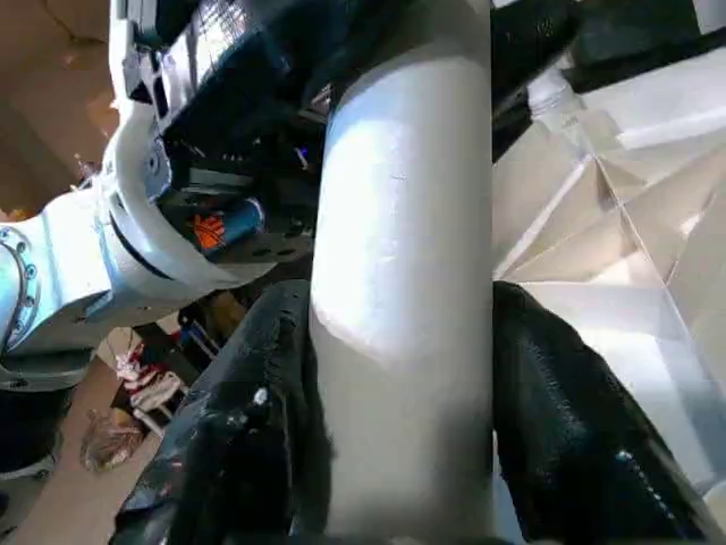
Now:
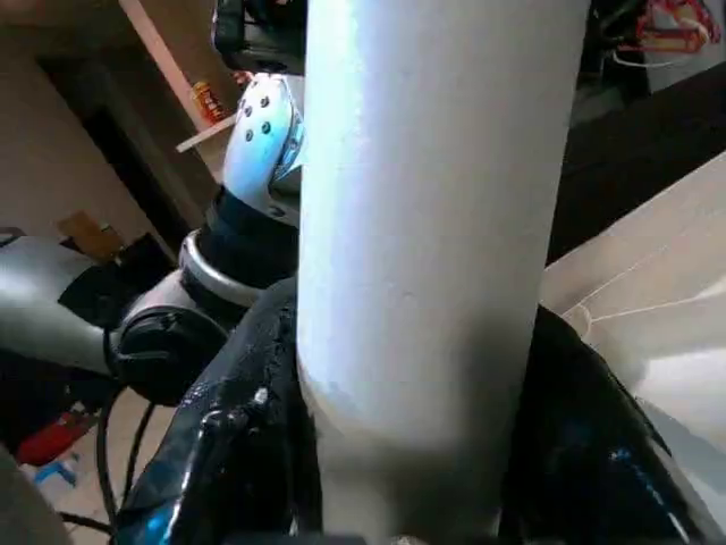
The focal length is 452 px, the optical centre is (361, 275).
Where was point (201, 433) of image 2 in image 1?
on the gripper
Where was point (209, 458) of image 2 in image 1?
on the gripper
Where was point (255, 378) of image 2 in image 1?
on the gripper
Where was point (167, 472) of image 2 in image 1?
on the gripper
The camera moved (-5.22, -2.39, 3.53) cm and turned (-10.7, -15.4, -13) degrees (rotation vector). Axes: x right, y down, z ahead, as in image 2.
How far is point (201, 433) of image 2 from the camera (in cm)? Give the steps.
In image 1: it moves with the camera, so can't triangulate
Depth by eye ≈ 6.3 cm
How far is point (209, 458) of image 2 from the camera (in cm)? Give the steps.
In image 1: it moves with the camera, so can't triangulate
Depth by eye ≈ 6.0 cm
